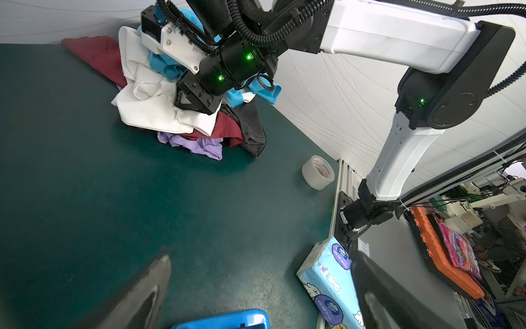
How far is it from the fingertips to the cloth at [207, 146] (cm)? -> 33.6
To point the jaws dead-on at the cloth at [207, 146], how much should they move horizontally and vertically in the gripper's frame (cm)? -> left 11.2 / down 6.6
